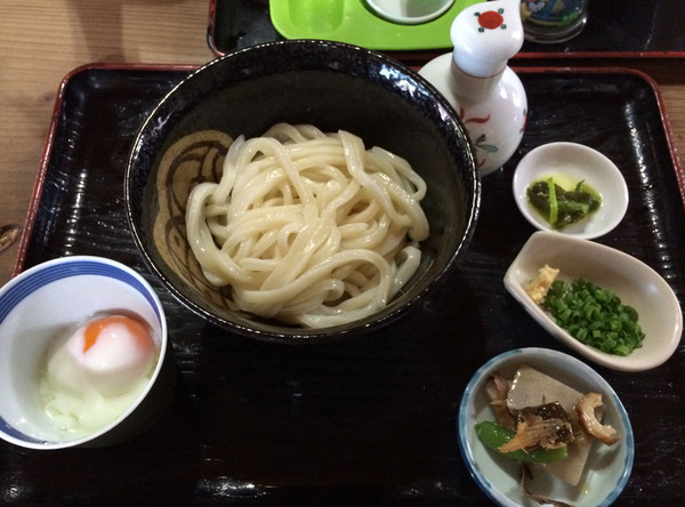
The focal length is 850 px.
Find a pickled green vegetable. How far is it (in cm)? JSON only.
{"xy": [505, 435], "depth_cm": 43.8}
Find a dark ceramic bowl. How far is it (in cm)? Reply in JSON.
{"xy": [321, 105], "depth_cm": 49.1}
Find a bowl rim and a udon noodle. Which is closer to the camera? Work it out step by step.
Bowl rim: at (295, 330), depth ≈ 41.6 cm
Udon noodle: at (309, 226), depth ≈ 46.2 cm
Compare the depths: 41.6 < 46.2
Closer to the camera: bowl rim
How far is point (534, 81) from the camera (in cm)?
56.9
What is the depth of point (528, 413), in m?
0.439
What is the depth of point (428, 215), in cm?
48.3
